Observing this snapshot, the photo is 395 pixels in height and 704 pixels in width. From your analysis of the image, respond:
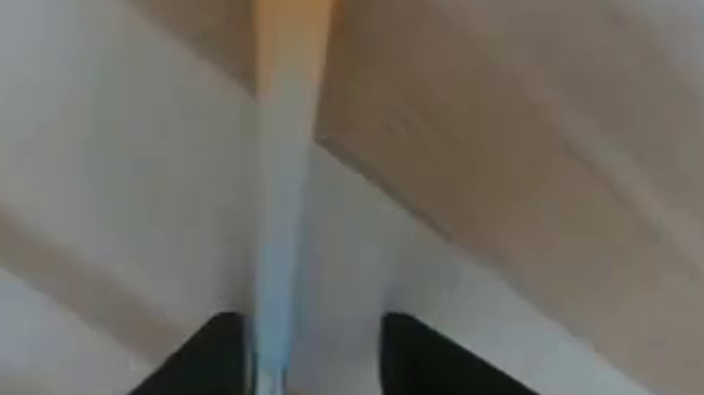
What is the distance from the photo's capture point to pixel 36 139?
0.329ft

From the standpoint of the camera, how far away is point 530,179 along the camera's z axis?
0.107 meters

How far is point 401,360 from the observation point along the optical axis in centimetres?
9.2

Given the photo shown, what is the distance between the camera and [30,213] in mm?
105

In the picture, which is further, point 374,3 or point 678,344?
point 678,344

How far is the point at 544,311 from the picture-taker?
11.7 centimetres

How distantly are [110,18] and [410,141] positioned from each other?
44mm

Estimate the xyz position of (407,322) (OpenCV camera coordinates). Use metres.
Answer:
(0.007, 0.017, 0.102)

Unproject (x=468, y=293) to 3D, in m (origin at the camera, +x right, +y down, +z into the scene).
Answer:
(0.017, 0.015, 0.115)

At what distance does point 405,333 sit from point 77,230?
0.051 metres

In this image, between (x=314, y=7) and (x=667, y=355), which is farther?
(x=667, y=355)

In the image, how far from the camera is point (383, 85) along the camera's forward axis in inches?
3.90

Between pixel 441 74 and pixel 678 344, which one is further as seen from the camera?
pixel 678 344

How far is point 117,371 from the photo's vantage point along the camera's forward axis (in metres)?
0.117

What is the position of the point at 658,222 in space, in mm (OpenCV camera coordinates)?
(43, 4, 111)

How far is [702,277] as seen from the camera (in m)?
0.116

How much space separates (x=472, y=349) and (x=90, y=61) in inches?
2.88

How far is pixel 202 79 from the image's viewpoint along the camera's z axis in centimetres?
9.9

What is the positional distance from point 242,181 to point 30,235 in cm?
3.4
